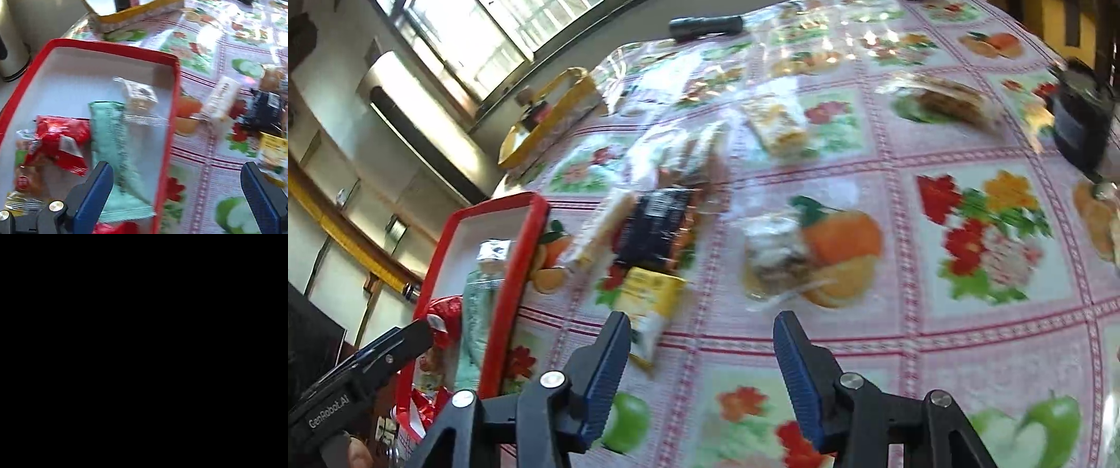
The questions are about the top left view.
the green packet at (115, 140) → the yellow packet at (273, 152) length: 179mm
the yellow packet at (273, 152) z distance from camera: 205mm
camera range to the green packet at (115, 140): 201mm
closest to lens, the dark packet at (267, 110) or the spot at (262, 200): the spot at (262, 200)
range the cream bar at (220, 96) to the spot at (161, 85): 80mm
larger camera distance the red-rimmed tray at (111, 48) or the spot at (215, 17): the spot at (215, 17)
